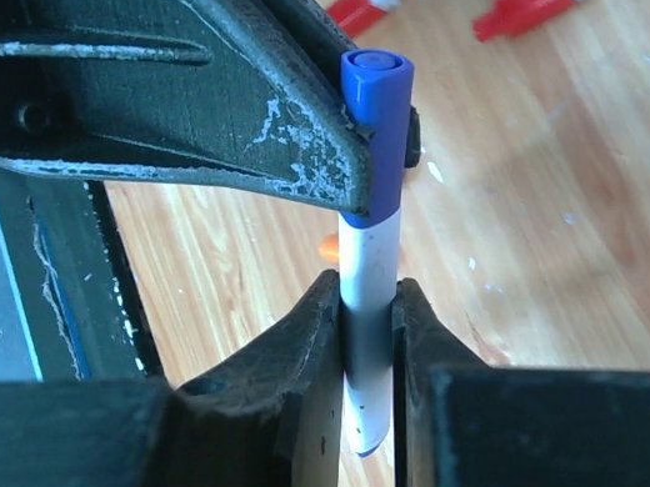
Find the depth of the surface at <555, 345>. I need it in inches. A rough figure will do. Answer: about 7 inches
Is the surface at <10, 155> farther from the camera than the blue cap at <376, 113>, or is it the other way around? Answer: the surface at <10, 155>
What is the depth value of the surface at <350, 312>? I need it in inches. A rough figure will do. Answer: about 5 inches
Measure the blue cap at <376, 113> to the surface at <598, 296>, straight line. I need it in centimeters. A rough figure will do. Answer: about 13 centimeters
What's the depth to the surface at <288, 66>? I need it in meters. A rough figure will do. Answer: about 0.08 meters
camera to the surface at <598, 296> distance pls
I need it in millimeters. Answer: about 172 millimeters
